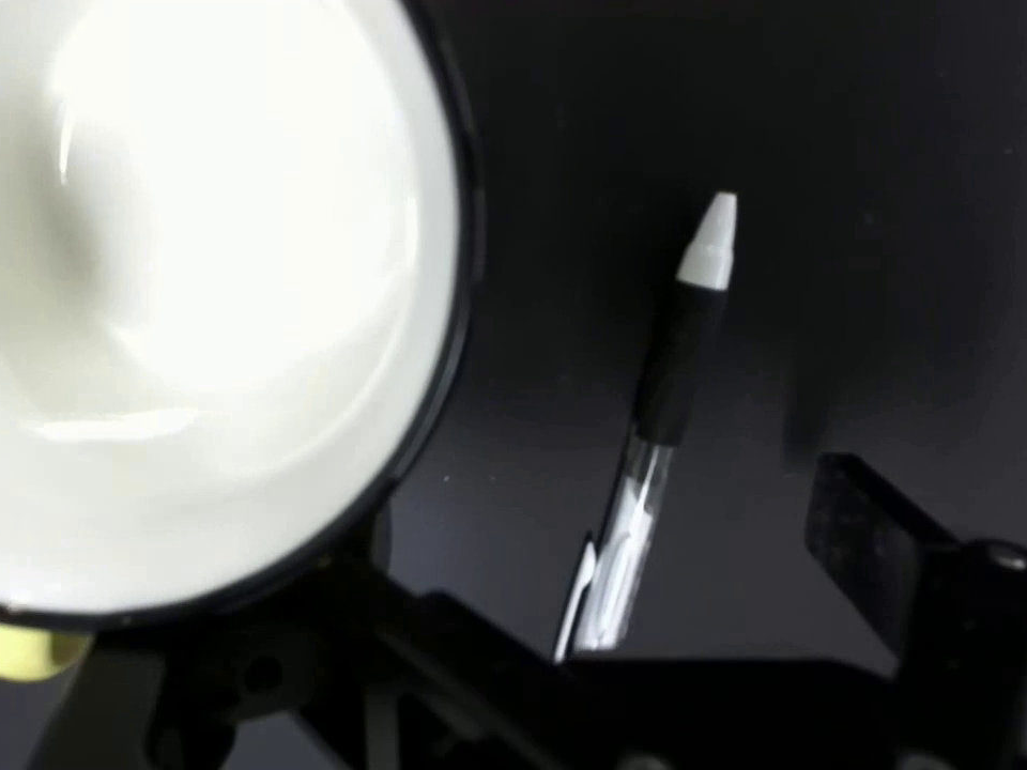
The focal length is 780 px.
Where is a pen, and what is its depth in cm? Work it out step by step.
Position in the image: (663, 396)
Edges: (630, 422), (681, 438)
Apparent size = sqrt((681 - 630)^2 + (438 - 422)^2) = 53 px
Physical size: about 1.2 cm
Distance from the camera = focal length * physical size / apparent size = 780 * 1.2 / 53 = 17.7 cm
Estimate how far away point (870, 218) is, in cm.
16.7
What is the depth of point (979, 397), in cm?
18.0
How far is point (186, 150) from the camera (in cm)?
15.7
